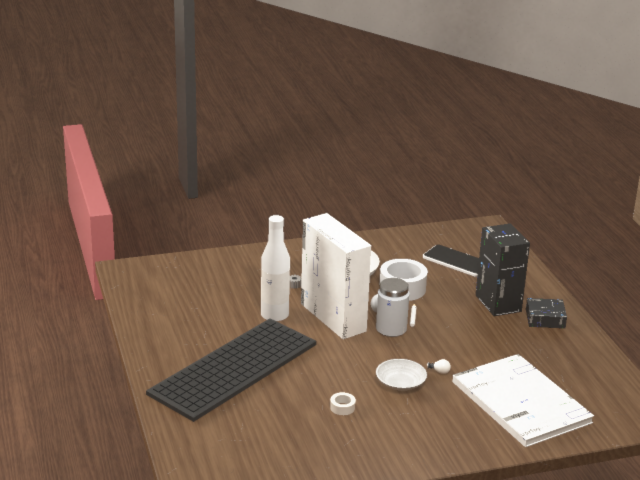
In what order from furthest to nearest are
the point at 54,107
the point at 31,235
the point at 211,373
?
the point at 54,107, the point at 31,235, the point at 211,373

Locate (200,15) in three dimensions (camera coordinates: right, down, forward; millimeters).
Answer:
(-610, -1146, 6547)

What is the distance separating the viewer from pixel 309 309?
2777mm

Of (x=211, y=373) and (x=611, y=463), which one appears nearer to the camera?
(x=211, y=373)

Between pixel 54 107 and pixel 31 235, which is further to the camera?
pixel 54 107

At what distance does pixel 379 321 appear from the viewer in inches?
105.96

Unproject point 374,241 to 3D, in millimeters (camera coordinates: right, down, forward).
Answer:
(130, 4, 3066)

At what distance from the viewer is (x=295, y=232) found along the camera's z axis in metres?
4.53

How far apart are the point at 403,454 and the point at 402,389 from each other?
0.18m

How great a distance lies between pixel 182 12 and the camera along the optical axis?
14.471 ft

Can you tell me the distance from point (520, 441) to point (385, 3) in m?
4.17

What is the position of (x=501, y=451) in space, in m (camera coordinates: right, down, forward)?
(0.335, 0.390, 2.369)

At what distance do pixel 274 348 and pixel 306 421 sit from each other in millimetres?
232

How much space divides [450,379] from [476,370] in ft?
0.18

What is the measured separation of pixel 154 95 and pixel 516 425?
3.50m

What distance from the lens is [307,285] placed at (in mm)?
2758

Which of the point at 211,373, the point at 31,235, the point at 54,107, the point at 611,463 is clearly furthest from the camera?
the point at 54,107

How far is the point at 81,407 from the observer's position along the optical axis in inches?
141.14

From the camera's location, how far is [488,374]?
255.7 cm

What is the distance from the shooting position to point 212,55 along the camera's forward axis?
6.05m

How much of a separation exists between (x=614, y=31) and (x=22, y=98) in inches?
101.45

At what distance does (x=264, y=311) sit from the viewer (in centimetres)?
274.0
